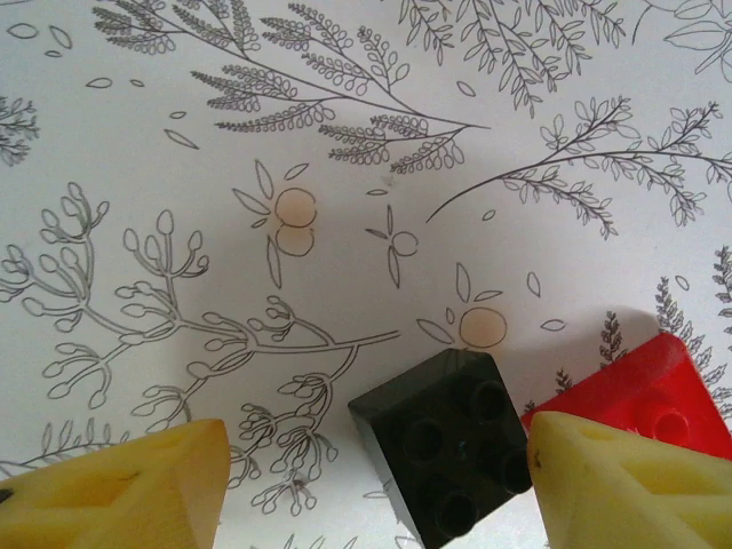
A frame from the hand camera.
In this wrist-cam shot, is the black cube brick @ (x=442, y=458) on the left or the right side of the fingers?
Right.
Which direction along each gripper axis, and how far, to get the fingertips on the red brick @ (x=658, y=382)?
Right 67 millimeters / up 3 millimeters / forward 15 millimeters.
If I want the jaws centered on the black cube brick @ (x=442, y=458) vertically in the wrist view, how far up or down do I go?
Down 6 millimeters.
